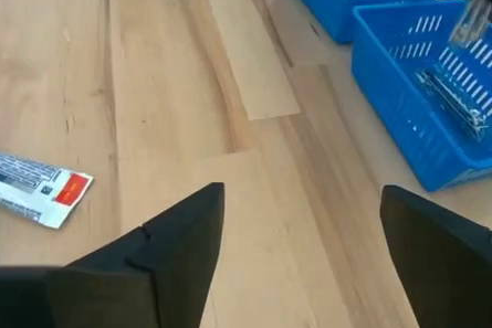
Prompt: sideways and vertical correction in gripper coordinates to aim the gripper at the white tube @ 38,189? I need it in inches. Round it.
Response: left by 6 and down by 2

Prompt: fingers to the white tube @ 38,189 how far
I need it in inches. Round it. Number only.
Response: 7

